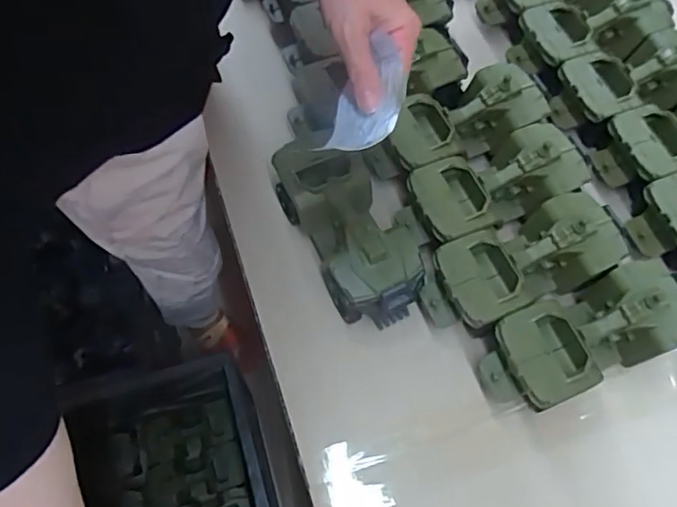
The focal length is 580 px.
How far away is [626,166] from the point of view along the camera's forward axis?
58.5 centimetres

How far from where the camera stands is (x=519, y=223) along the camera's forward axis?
1.951 feet

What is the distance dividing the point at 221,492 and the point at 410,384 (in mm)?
634

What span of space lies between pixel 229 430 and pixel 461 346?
669 mm

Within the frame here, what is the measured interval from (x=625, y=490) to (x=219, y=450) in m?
0.74

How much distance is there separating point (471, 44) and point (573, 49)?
13.8cm

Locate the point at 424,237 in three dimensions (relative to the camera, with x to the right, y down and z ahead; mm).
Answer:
(83, -16, 559)

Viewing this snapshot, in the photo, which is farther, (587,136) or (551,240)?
(587,136)

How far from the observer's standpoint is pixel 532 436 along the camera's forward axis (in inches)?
20.21

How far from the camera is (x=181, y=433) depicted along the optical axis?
1095mm

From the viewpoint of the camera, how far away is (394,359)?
545 millimetres

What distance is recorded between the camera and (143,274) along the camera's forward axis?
2.756 ft

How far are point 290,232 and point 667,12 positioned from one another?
484 mm

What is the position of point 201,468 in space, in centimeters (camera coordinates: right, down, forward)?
(-24.5, 38.6, 106.8)

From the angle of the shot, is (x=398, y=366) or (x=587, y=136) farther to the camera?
(x=587, y=136)

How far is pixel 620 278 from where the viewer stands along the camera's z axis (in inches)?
20.18

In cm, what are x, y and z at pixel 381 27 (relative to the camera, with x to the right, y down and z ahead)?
(2.9, -15.4, 39.2)

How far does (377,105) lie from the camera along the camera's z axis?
0.41 m

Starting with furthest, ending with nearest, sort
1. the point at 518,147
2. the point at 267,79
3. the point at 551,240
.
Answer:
the point at 267,79 → the point at 518,147 → the point at 551,240

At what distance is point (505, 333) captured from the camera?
48.3 cm

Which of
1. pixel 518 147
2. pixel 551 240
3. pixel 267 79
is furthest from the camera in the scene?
pixel 267 79

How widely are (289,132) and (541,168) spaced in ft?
0.86

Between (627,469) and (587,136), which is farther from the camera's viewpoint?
(587,136)
